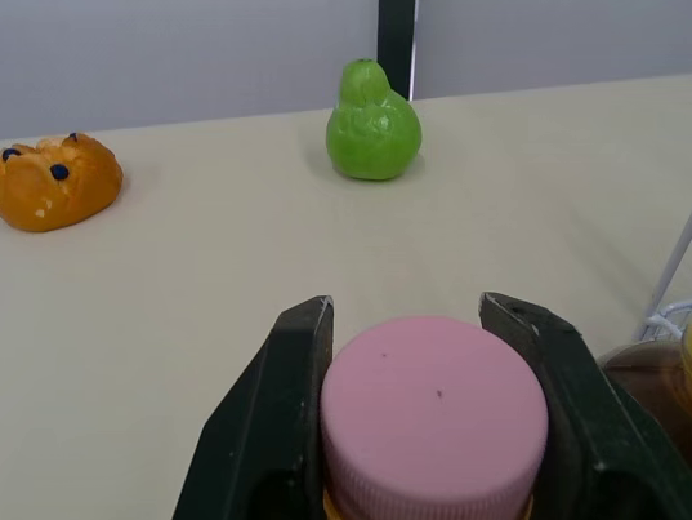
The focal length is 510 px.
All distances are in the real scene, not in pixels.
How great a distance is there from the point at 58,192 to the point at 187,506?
34.9cm

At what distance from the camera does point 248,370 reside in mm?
72

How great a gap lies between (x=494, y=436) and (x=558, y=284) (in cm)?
26.5

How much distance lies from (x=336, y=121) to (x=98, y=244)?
19.1 cm

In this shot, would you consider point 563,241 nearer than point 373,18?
Yes

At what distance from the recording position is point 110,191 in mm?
378

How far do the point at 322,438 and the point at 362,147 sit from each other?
0.333 meters

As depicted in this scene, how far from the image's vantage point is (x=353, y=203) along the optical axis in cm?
38.1

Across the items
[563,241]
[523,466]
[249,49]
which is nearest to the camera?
[523,466]

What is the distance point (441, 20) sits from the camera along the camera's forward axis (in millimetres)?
644

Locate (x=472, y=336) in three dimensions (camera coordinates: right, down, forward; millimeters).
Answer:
(19, 11, 76)

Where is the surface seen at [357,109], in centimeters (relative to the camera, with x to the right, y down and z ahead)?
(0.9, -11.2, 37.8)

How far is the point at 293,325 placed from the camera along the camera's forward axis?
8.1cm

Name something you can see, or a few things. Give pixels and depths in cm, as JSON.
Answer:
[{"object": "pink-capped bottle", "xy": [433, 423], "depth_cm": 6.4}, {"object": "green pear-shaped toy", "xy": [374, 127], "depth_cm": 37.6}, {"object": "orange bun-shaped toy", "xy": [54, 181], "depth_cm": 34.7}]

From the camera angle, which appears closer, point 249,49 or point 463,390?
point 463,390

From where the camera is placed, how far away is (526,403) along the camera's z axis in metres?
0.066

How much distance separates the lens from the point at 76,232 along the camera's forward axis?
0.357m

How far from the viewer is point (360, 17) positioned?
613mm
